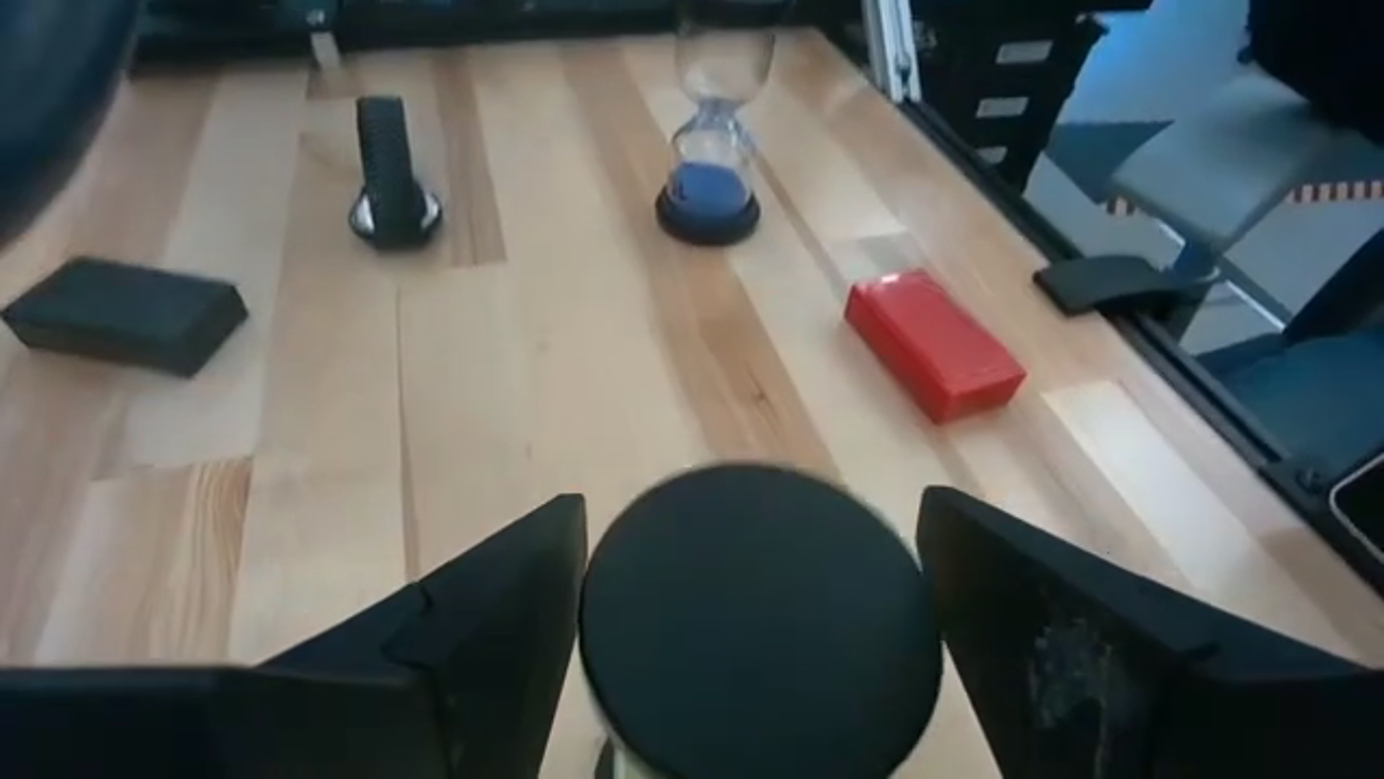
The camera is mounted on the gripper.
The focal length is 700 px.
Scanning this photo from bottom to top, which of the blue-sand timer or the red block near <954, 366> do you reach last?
the blue-sand timer
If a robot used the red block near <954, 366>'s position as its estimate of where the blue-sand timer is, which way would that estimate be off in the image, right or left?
right
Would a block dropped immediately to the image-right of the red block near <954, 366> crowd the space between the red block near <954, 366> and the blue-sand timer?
no
